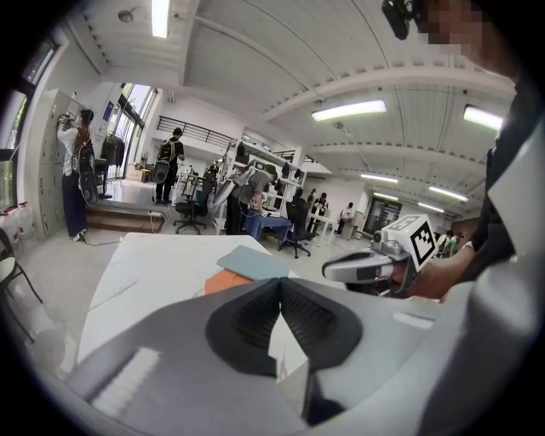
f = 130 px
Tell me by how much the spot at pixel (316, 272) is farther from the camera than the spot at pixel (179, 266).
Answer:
Roughly 5.6 feet
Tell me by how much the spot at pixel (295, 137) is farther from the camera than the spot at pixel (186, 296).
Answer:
Roughly 10.4 feet
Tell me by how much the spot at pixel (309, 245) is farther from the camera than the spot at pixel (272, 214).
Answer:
Roughly 3.6 feet
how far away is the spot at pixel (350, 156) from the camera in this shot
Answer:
Roughly 11.7 feet
